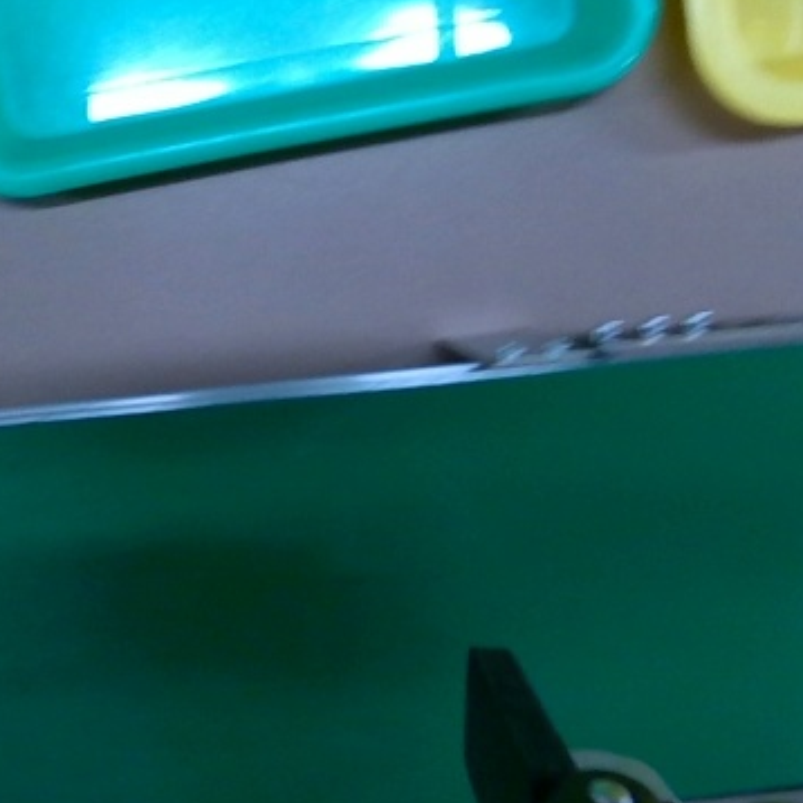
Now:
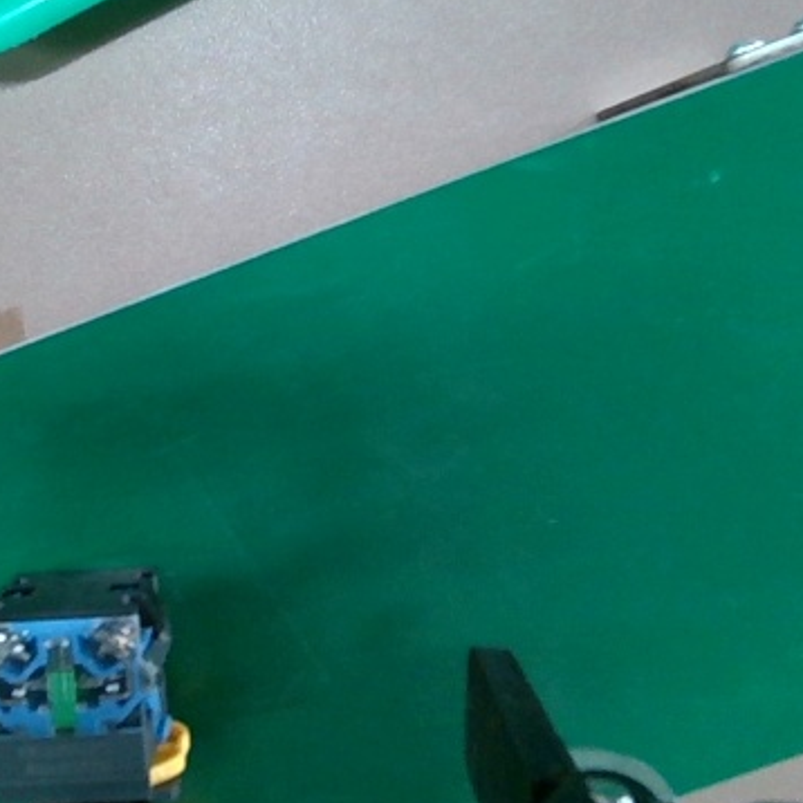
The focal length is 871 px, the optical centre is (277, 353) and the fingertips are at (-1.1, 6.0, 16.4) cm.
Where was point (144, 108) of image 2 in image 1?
[115, 251]
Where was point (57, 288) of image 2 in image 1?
[19, 360]
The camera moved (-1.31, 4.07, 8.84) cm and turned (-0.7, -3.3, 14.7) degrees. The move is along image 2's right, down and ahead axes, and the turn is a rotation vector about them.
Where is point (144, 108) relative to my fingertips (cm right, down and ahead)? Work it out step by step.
Match in image 1: (115, 251)
Lens distortion: small
Without the rotation = (115, 251) rotated by (0.7, 3.3, -14.7) degrees = (144, 279)
Parallax in y = 279 − 108 = 171 px
Pixels from centre = 279 − 353 = -74 px
Depth = (focal length × move down − pixels from centre × move ahead) / parallax = (871 × 4.07 − (-74) × 8.84) / 171 = (3544.97 − (-654.16)) / 171 = 4199.13 / 171 = 24.6 cm
Right of the camera = (x − centre x) × depth / focal length = (144 − 277) × 24.6 / 871 = -3.8 cm
Down from the camera = (y − centre y) × depth / focal length = (108 − 353) × 24.6 / 871 = -6.9 cm
From the fingertips = (right, down, depth) − fingertips = (-3.8, -6.9, 24.6) − (-1.1, 6.0, 16.4) = (-2.7, -12.9, 8.2) cm
Would closing now pinch that exact spot? no
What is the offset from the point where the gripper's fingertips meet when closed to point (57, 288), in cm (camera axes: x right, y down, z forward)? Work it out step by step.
Match in image 1: (19, 360)
Lens distortion: small
Without the rotation = (19, 360) rotated by (0.7, 3.3, -14.7) degrees = (81, 407)
Parallax in y = 407 − 288 = 119 px
Pixels from centre = 407 − 353 = 54 px
Depth = (focal length × move down − pixels from centre × move ahead) / parallax = (871 × 4.07 − 54 × 8.84) / 119 = (3544.97 − 477.36) / 119 = 3067.61 / 119 = 25.8 cm
Right of the camera = (x − centre x) × depth / focal length = (57 − 277) × 25.8 / 871 = -6.5 cm
Down from the camera = (y − centre y) × depth / focal length = (288 − 353) × 25.8 / 871 = -1.9 cm
From the fingertips = (right, down, depth) − fingertips = (-6.5, -1.9, 25.8) − (-1.1, 6.0, 16.4) = (-5.4, -7.9, 9.4) cm
Would closing now pinch that exact spot? no
